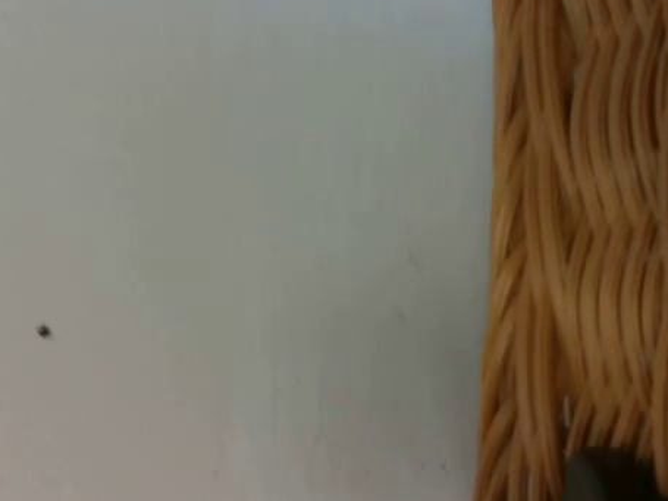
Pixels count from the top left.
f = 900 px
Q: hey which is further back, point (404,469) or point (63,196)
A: Point (404,469).
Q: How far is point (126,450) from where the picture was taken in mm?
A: 182 millimetres.
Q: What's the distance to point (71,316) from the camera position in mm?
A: 180 millimetres.
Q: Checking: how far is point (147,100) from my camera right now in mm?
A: 189 millimetres.
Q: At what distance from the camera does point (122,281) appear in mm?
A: 185 millimetres.
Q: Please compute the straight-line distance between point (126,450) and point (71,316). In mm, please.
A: 29 millimetres.
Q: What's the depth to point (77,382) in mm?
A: 180 millimetres.
